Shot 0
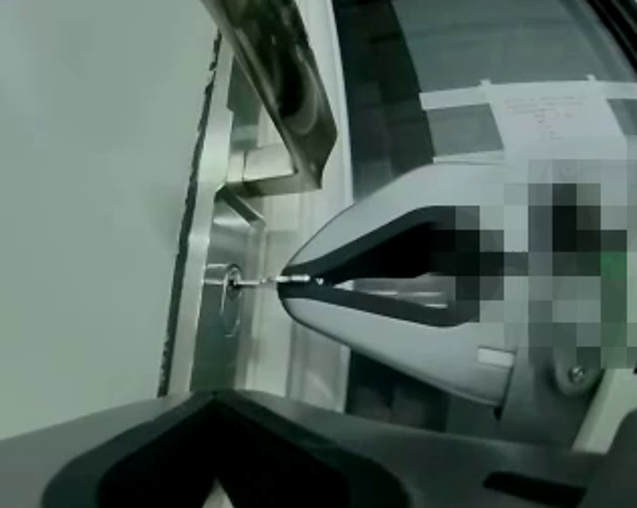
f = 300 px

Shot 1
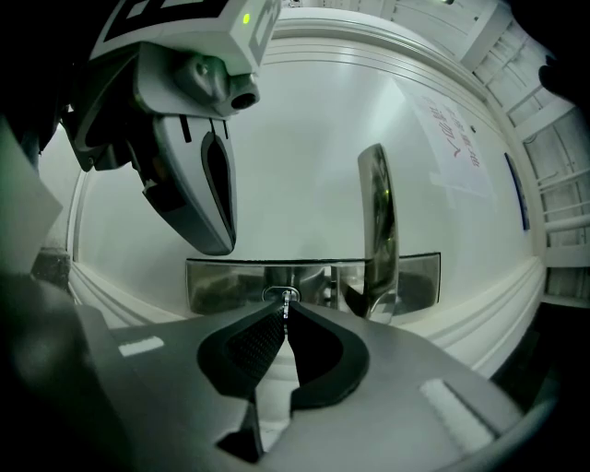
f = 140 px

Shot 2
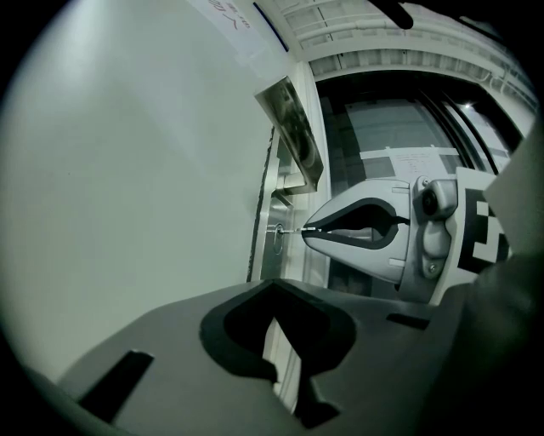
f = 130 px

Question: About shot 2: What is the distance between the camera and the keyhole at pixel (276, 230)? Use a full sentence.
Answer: The camera sees the keyhole at pixel (276, 230) at a depth of 156 mm.

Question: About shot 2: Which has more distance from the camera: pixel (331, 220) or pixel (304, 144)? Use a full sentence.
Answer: Comparing pixel (331, 220) and pixel (304, 144), the more distant object is pixel (331, 220).

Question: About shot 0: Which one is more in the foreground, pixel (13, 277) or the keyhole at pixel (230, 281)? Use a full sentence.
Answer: For pixel (13, 277) versus the keyhole at pixel (230, 281), closer to the camera is pixel (13, 277).

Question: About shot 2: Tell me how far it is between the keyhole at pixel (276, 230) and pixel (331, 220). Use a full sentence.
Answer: The direct distance between the keyhole at pixel (276, 230) and pixel (331, 220) works out to 66 mm.

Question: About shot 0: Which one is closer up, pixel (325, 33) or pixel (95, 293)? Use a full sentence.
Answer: Looking at pixel (325, 33) and pixel (95, 293), the camera sits closer to pixel (95, 293).

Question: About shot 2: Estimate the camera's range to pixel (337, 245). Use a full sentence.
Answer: Relative to the camera, pixel (337, 245) sits at a depth of 112 mm.

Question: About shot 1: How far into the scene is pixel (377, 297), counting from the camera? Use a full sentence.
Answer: The estimated depth of pixel (377, 297) from the camera is 78 mm.

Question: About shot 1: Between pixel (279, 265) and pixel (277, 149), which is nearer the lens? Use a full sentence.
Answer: Looking at pixel (277, 149) and pixel (279, 265), the camera sits closer to pixel (279, 265).

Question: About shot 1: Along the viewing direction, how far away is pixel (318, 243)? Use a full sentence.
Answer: Relative to the camera, pixel (318, 243) sits at a depth of 149 mm.

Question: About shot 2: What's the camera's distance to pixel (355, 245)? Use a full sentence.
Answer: Pixel (355, 245) is at a depth of 102 mm.

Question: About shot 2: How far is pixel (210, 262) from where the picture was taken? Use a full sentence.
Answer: Along the camera's viewing axis, pixel (210, 262) is 93 mm out.

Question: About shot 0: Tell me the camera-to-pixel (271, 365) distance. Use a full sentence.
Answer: From where the picture was taken, pixel (271, 365) is about 189 mm away.

